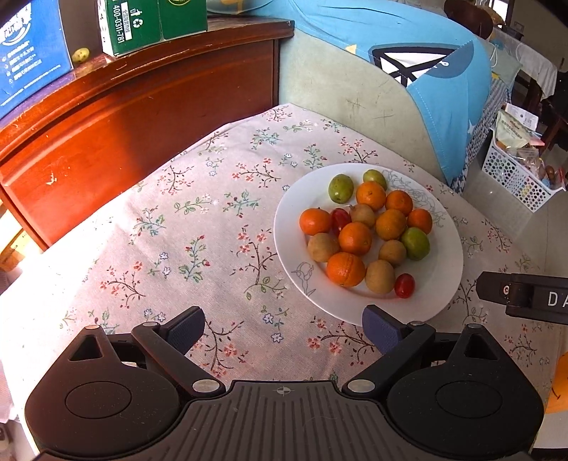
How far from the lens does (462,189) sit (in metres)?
0.381

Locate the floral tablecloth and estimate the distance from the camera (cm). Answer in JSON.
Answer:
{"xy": [199, 227], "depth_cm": 27.4}

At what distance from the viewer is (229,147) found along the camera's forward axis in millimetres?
345

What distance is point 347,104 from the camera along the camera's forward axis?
0.351 meters

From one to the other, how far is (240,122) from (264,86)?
7.9 centimetres

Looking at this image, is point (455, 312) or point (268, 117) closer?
point (455, 312)

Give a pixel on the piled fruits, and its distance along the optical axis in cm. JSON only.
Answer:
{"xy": [365, 231], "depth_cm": 23.3}

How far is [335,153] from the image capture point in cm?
34.4

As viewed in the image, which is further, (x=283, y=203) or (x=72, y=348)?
(x=283, y=203)

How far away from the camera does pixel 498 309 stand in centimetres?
21.6

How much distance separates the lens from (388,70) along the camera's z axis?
266mm

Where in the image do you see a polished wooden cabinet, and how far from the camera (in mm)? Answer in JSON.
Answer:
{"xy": [107, 117], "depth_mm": 231}

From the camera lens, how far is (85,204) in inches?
10.75

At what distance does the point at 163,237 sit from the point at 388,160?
298 mm

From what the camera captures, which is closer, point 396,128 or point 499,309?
point 499,309

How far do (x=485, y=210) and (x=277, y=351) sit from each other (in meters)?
1.037

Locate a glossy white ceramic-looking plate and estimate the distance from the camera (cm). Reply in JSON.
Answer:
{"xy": [448, 284], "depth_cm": 22.2}

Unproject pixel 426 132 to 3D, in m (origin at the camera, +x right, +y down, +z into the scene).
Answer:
(0.184, -0.147, 0.287)

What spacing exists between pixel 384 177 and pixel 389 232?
0.098 metres

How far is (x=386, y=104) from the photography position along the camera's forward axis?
1.005 feet

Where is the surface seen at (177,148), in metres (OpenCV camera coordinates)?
(-0.155, -0.140, 0.344)
